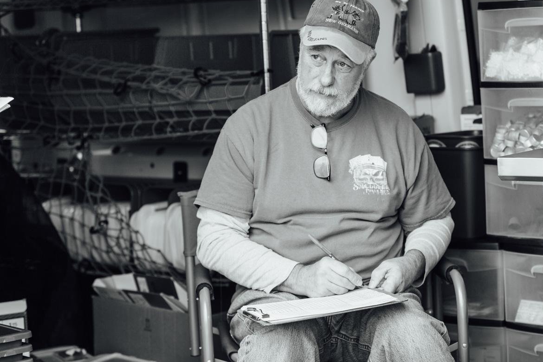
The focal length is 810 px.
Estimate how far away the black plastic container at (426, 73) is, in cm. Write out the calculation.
Edge pixels: (426, 46), (426, 95)
Real size ≈ 22.4 cm
Size in the image = 95 − 46 = 49 px
Depth = focal length × real size ÷ size in the image = 810 × 22.4 ÷ 49 = 370.3 cm
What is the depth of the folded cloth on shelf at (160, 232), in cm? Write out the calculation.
Edge pixels: (179, 202), (179, 271)
Real size ≈ 30.6 cm
Size in the image = 271 − 202 = 69 px
Depth = focal length × real size ÷ size in the image = 810 × 30.6 ÷ 69 = 359.2 cm
